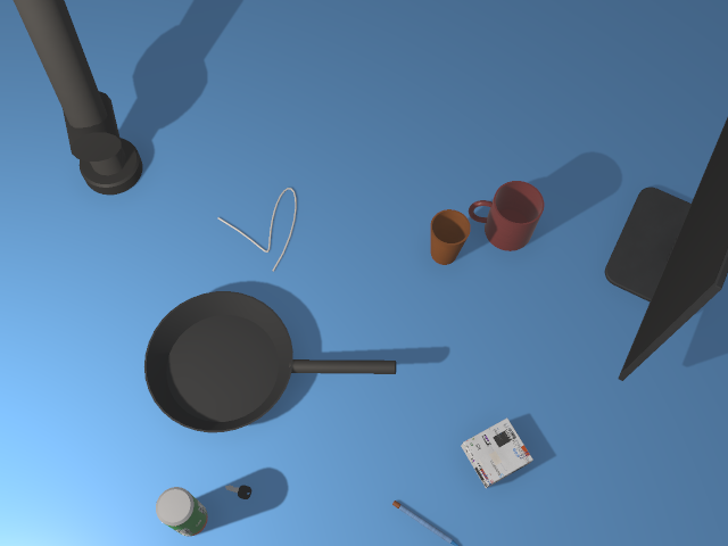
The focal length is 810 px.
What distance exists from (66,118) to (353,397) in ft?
2.185

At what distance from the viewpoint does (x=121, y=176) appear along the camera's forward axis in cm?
145.6

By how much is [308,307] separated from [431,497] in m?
0.378

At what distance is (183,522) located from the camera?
112.1 centimetres

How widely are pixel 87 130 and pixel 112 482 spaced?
1.861 feet

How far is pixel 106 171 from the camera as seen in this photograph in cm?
144.2

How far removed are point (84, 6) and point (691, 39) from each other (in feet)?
4.089

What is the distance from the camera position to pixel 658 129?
156.4 cm

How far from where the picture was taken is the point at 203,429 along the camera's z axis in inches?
49.69

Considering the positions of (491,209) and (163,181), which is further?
(163,181)

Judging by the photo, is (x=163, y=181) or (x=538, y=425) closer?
(x=538, y=425)

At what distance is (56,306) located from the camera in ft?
4.553

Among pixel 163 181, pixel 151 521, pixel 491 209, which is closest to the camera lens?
pixel 151 521

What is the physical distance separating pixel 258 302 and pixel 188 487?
31.6cm

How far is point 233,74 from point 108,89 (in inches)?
9.61

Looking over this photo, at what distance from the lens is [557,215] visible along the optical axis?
148.1 cm

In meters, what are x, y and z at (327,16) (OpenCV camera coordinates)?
(-0.076, -0.528, 1.662)

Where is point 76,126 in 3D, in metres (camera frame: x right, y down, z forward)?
(-0.470, -0.239, 1.322)

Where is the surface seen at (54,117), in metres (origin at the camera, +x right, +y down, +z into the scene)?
(-0.593, -0.297, 1.547)

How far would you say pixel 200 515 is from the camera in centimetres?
118.6

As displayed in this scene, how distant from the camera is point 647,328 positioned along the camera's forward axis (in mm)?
1232

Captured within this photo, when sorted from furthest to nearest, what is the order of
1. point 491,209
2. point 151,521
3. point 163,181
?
point 163,181 → point 491,209 → point 151,521
